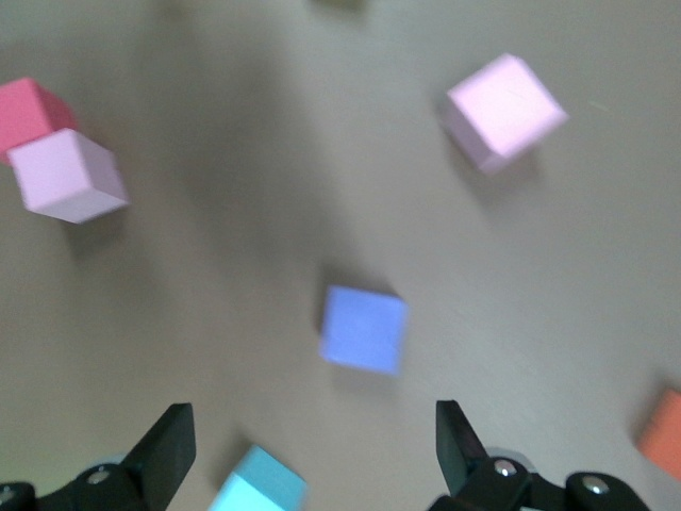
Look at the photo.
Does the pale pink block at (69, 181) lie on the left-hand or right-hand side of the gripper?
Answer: left
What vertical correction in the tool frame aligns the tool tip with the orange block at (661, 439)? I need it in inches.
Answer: down: 4.5 in
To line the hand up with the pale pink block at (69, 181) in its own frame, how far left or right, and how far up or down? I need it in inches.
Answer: left: 9.2 in; up: 4.1 in
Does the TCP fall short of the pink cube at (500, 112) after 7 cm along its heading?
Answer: yes
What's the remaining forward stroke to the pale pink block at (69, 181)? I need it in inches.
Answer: 8.7 in
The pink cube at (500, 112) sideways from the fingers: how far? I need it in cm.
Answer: right: 13.8 cm
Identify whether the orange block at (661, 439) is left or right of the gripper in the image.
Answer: right
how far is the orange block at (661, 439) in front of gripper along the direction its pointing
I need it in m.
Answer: 0.167 m
